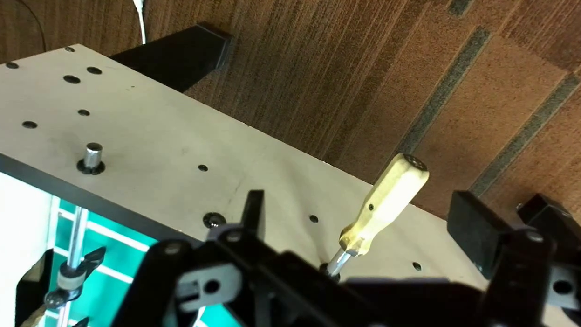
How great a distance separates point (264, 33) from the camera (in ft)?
3.388

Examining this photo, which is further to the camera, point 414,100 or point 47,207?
point 414,100

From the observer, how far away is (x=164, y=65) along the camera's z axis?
28.28 inches

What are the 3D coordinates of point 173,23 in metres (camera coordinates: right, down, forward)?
(-0.362, -0.432, 1.060)

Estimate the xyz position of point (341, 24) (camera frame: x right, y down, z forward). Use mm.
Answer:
(146, -400, 988)

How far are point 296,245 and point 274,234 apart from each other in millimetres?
30

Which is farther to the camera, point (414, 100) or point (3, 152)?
point (414, 100)

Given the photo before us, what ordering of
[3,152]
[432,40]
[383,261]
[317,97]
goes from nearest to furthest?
[3,152]
[383,261]
[432,40]
[317,97]

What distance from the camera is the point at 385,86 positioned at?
1049mm

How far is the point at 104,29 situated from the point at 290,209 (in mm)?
1015

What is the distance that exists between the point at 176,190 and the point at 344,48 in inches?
30.70

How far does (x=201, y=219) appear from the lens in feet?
1.256

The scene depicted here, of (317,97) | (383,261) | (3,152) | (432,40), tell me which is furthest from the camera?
(317,97)

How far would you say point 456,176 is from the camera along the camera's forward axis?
1.163 m

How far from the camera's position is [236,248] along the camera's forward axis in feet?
0.359

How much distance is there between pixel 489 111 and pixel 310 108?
548 millimetres

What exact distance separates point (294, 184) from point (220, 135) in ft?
0.446

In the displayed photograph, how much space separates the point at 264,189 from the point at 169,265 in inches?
14.65

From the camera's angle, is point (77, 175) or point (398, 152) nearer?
point (77, 175)

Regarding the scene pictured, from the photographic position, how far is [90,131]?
411 mm

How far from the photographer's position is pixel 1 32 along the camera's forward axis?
3.811 feet

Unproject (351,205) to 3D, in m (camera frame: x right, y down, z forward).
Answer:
(0.096, 0.066, 0.540)

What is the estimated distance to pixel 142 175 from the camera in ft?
1.287
